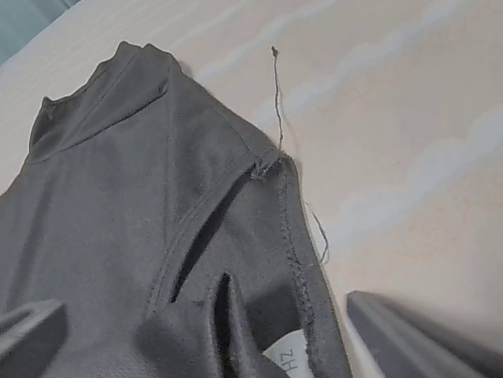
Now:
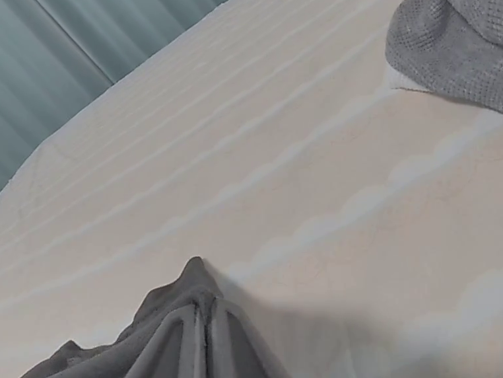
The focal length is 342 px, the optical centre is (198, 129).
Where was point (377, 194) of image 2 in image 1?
[234, 8]
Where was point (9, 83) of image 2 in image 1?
out of view
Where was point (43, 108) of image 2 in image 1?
[3, 34]
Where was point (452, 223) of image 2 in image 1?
[266, 9]
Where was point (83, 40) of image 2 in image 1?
out of view
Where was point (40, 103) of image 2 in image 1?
[0, 30]
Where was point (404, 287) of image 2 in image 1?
[235, 37]
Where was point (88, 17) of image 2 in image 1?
out of view
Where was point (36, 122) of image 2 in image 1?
out of view
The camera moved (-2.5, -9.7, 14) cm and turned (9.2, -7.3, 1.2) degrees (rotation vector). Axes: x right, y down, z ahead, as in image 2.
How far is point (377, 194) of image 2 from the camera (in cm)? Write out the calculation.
Match in image 1: (234, 8)
Lens distortion: too large to triangulate
Depth ~ 16.9 cm
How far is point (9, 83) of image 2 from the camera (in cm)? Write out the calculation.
Match in image 1: out of view, so can't triangulate
Depth ~ 161.2 cm
